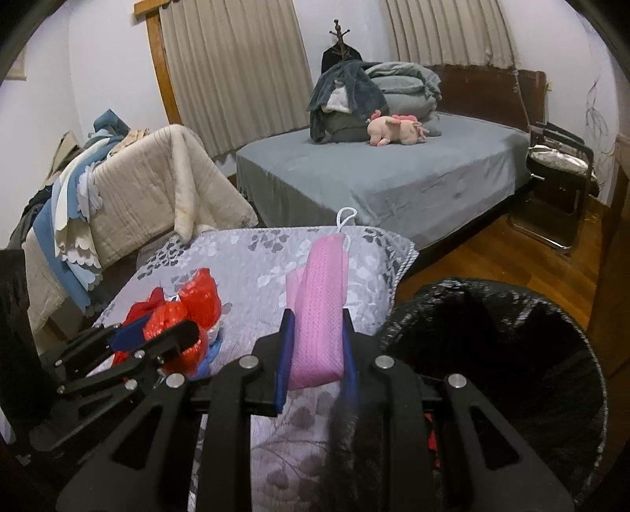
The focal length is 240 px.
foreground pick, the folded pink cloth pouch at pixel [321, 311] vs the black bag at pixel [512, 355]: The folded pink cloth pouch.
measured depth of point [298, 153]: 124.1cm.
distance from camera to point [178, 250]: 53.9cm.
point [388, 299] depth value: 35.4cm.
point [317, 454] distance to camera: 16.5cm.
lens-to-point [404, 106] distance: 108.9cm.
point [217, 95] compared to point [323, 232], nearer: Point [323, 232].
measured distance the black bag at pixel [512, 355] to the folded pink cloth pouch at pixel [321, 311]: 28.0cm.
